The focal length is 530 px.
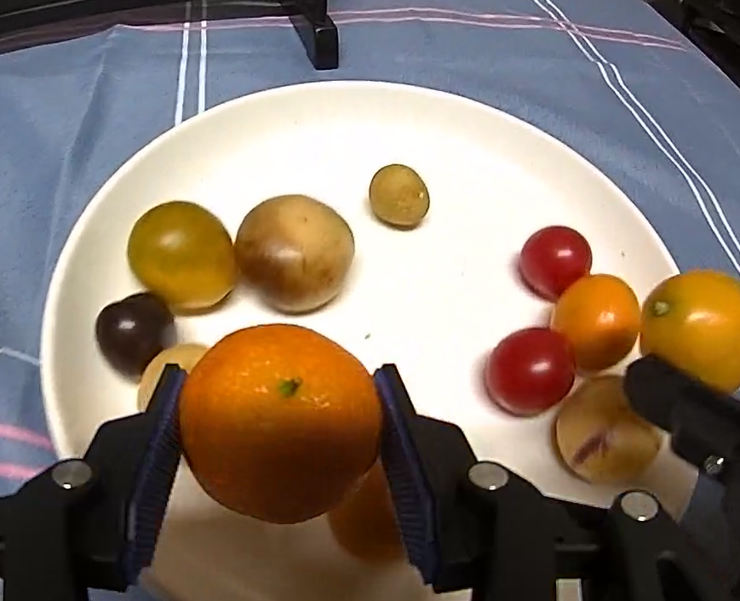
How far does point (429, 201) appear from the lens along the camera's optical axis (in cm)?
23.1

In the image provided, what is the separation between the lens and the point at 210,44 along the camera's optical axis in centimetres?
32.5

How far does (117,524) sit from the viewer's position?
6.7 cm

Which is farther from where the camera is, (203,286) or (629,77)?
(629,77)

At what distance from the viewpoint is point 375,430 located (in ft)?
0.358

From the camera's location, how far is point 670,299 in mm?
125

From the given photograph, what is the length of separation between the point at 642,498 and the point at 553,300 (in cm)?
15.1

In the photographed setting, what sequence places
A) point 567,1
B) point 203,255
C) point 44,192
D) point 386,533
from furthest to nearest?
point 567,1 > point 44,192 > point 203,255 > point 386,533

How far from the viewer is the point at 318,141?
9.67 inches

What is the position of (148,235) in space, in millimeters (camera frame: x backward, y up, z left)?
(-169, 22, 77)

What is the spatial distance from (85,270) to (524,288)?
0.181 metres

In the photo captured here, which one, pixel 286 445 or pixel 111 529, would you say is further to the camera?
pixel 286 445

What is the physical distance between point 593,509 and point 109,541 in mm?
79

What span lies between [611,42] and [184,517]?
0.464 metres

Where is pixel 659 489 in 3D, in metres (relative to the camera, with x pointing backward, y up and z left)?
(-0.161, -0.070, -0.107)

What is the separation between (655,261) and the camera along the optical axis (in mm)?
216

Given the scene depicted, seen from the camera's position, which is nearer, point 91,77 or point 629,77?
point 91,77

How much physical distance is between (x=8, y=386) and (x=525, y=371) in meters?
0.184

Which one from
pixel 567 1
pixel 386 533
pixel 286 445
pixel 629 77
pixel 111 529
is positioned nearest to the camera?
pixel 111 529

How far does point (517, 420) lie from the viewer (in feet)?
0.631

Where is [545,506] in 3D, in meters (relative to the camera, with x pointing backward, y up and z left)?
(-0.077, -0.033, -0.029)

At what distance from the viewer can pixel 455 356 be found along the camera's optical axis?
204 millimetres

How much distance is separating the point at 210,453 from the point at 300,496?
0.020 meters
